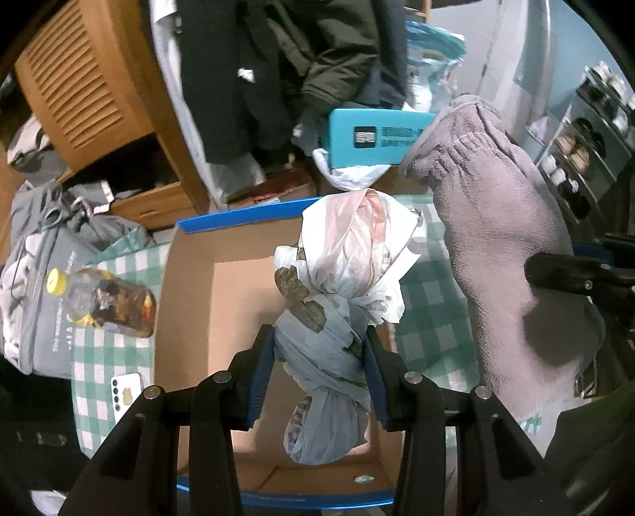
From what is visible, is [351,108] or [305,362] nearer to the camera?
[305,362]

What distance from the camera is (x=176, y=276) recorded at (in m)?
0.253

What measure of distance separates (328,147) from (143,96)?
1.606 ft

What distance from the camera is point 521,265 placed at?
95 mm

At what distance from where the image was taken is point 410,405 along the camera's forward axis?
0.223 feet

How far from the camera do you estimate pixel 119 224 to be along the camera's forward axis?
655 mm

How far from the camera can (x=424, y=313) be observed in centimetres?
31.2

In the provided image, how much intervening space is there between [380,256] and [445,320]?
0.861 ft

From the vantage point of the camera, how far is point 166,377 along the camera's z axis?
19.9 centimetres

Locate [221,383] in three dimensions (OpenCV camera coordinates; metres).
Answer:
(-0.032, 0.039, 0.071)

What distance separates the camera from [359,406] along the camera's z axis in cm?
10.7

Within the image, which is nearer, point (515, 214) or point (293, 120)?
point (515, 214)

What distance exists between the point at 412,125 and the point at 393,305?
1.633 feet

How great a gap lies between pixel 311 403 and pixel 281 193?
71.0 cm

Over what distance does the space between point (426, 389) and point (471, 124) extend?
141mm

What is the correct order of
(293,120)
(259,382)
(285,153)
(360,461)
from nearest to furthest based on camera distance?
(259,382), (360,461), (293,120), (285,153)

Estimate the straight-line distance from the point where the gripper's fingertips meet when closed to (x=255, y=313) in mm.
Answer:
207

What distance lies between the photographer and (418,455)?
0.046 meters

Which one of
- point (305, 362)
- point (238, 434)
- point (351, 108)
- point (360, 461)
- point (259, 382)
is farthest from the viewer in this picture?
point (351, 108)

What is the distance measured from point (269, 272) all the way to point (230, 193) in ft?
1.606

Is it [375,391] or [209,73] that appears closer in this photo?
[375,391]

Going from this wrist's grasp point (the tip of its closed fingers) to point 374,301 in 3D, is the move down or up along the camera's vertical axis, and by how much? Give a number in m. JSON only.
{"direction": "up", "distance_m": 0.019}

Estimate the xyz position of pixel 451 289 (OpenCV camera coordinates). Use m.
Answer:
(0.206, 0.034, 0.331)

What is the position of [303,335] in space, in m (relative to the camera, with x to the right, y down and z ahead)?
(-0.006, 0.031, 0.107)

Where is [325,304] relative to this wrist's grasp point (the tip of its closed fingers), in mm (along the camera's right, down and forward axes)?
(4, -18, -20)

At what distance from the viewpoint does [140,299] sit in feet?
0.958

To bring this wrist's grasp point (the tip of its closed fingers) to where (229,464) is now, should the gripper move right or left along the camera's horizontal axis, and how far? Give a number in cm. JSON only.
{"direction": "left", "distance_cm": 2.1}
